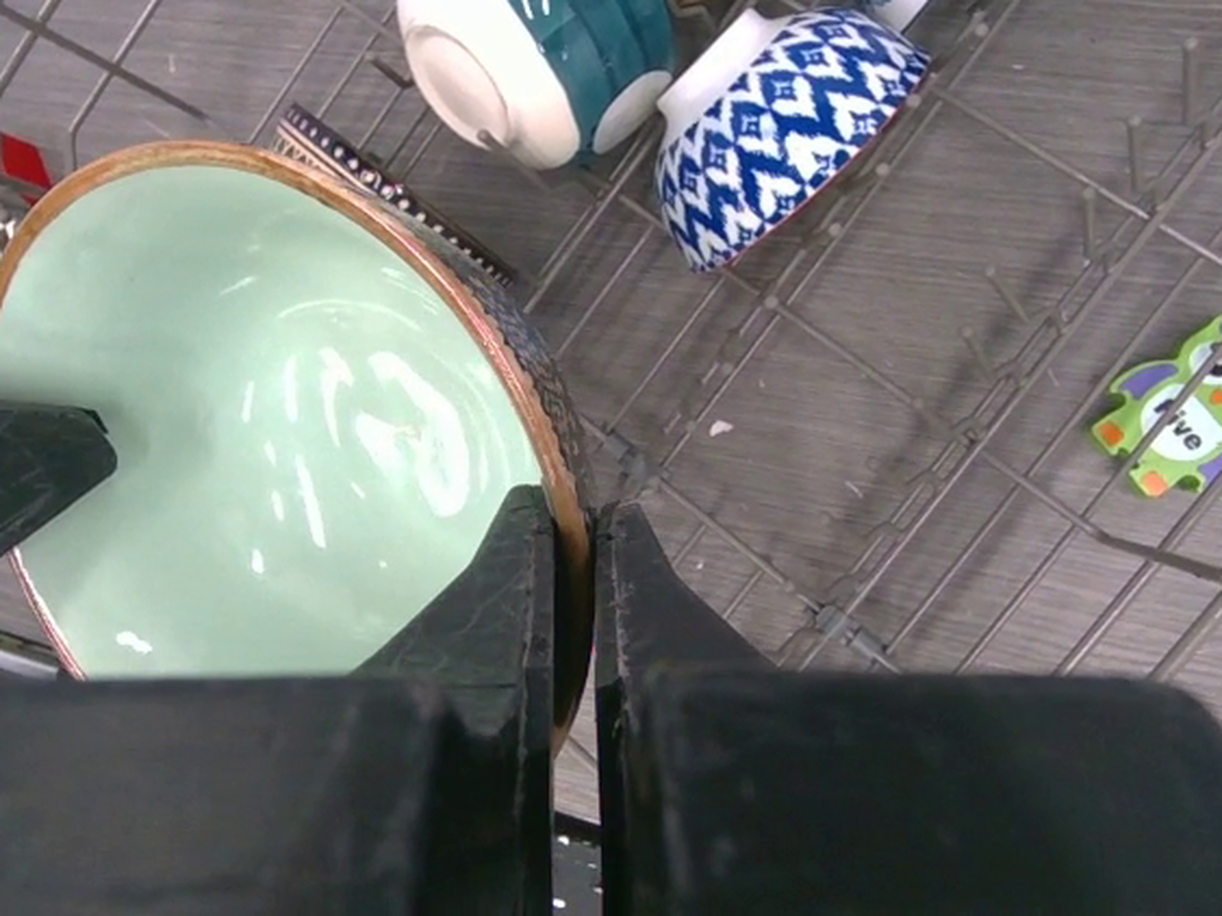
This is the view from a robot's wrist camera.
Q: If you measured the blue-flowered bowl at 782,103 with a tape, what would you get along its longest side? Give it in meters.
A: 0.094
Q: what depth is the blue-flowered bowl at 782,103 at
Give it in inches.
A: 12.0
